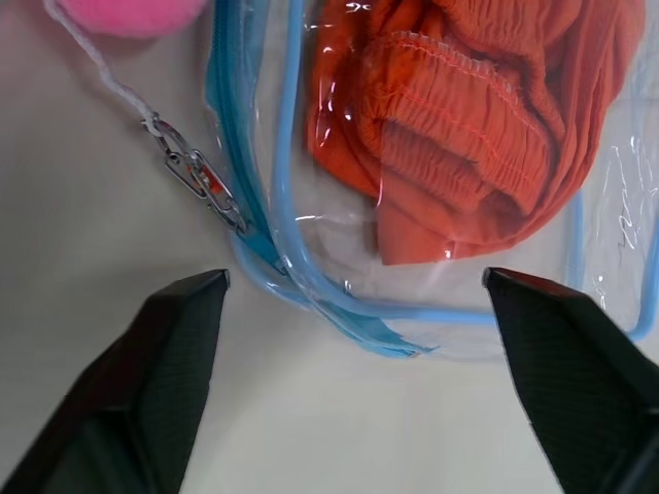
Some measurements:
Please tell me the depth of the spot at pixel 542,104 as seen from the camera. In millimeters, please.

approx. 132 mm

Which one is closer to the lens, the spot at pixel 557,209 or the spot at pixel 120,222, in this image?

the spot at pixel 120,222

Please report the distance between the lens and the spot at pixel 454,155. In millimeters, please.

approx. 122 mm

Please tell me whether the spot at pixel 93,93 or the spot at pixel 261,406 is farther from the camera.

the spot at pixel 261,406

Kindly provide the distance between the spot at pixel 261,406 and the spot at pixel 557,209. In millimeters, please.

approx. 126 mm

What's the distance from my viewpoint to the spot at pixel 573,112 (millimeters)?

approx. 137 mm

